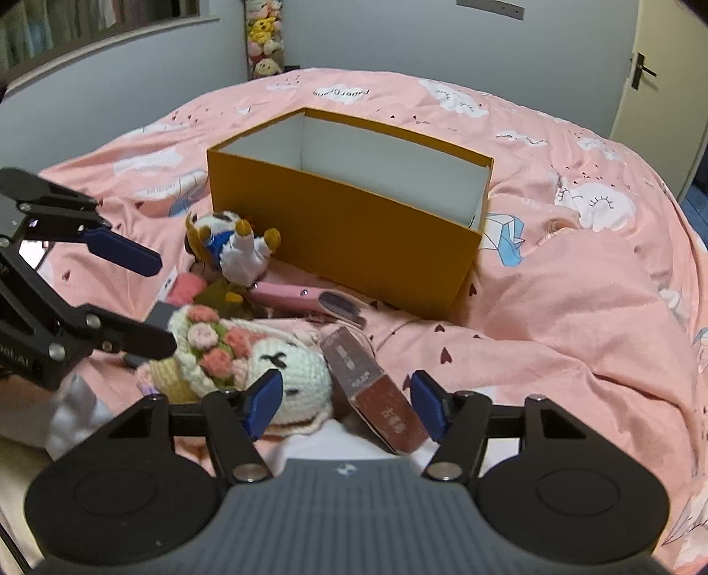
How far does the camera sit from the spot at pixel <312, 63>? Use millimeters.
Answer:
around 1950 mm
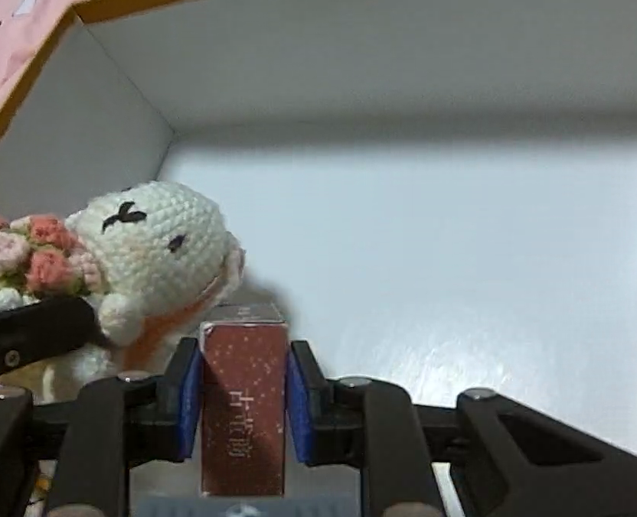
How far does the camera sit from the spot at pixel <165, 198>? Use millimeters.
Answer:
around 205 mm
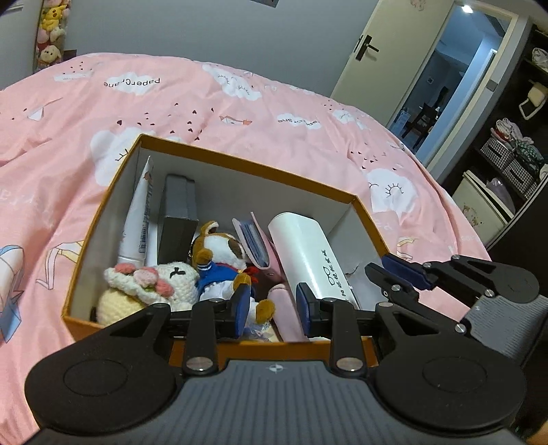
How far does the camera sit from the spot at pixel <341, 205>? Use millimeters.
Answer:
around 354 mm
